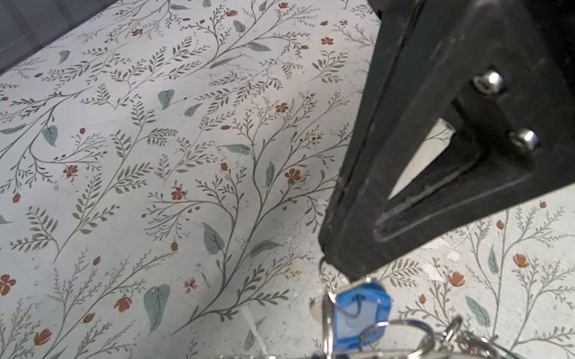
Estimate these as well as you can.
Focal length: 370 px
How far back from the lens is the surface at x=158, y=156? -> 387 millimeters.
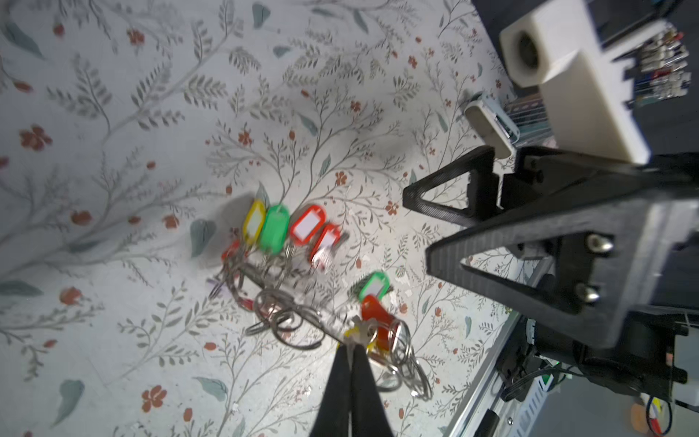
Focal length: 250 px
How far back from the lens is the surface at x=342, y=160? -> 290 millimeters.
